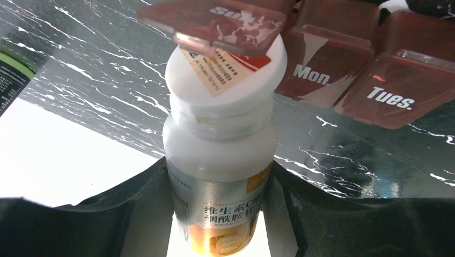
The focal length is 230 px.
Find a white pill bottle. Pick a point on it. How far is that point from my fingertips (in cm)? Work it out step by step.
Where the fingertips would meet: at (219, 158), depth ≈ 14.9 cm
White pill bottle: at (220, 133), depth ≈ 8.1 cm
Ahead = object depth − fingertip depth = 8.1 − 14.9 = -6.8 cm
Right of the fingertips ≈ 0.1 cm
Down from the fingertips ≈ -1.7 cm
Distance = √(ahead² + right² + down²) = √((-6.8)² + 0.1² + (-1.7)²) = 7.0 cm
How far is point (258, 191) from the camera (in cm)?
10.3
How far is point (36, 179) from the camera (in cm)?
55.7
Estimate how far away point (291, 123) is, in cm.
17.4
